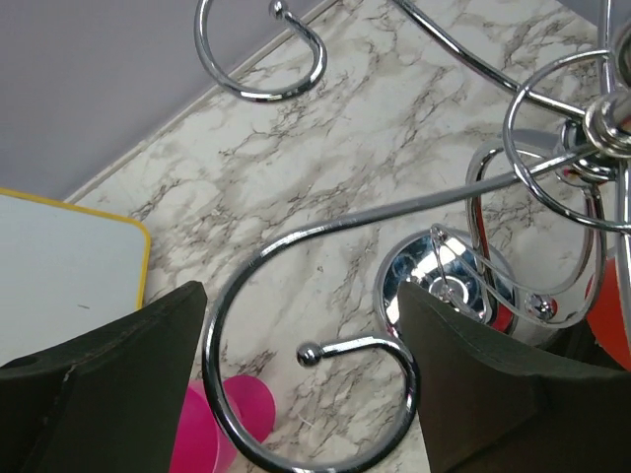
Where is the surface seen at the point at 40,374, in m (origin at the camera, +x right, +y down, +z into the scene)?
(-0.046, 0.022, 0.063)

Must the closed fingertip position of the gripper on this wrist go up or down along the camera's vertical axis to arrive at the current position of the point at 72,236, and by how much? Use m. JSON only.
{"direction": "up", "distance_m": 0.023}

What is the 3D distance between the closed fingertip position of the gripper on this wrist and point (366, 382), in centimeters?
28.6

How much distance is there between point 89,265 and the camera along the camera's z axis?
0.403m

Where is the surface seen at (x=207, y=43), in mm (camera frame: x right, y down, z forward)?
(-137, -244, 473)

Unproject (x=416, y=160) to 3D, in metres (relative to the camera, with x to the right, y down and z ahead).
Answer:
(0.117, -0.097, 0.461)

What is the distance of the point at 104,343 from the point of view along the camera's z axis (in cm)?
8.7

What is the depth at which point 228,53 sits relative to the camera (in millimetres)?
522

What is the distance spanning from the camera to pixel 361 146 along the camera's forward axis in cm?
47.7

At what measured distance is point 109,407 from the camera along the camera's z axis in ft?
0.265

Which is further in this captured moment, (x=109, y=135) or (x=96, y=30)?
(x=109, y=135)

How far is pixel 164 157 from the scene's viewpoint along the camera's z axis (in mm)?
516

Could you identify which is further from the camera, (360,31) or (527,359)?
(360,31)

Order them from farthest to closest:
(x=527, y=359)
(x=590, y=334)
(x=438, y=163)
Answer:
(x=438, y=163) > (x=590, y=334) > (x=527, y=359)

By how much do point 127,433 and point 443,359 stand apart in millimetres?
77

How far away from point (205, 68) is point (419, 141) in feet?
0.959

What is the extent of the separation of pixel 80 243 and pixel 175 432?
1.167ft

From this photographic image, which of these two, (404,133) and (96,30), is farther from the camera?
(404,133)

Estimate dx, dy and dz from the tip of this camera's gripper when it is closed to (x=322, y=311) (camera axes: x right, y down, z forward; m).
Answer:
(0.011, 0.059, 0.277)

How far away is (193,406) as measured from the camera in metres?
0.256

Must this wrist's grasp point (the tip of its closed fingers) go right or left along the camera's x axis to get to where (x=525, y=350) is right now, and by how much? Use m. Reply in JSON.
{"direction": "right", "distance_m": 0.051}

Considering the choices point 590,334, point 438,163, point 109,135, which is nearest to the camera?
point 590,334

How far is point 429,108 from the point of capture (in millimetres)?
478

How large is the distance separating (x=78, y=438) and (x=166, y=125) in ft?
1.729

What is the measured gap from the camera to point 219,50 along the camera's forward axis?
0.511 m

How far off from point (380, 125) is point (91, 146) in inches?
14.48

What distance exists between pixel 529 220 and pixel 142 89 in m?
0.484
